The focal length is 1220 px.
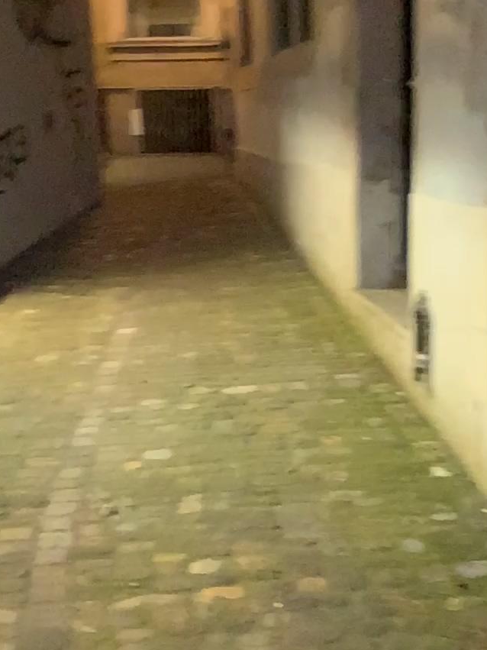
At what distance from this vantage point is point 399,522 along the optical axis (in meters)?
3.19

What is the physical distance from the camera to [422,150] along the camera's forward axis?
362 centimetres

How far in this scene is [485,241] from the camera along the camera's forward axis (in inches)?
141

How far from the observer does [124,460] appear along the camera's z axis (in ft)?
12.2

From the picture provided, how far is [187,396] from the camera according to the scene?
4.27 metres

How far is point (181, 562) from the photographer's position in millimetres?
3036

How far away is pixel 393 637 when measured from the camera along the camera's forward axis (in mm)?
2623

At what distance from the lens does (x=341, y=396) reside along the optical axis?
4.18 m

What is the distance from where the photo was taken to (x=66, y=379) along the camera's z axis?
4.50 meters
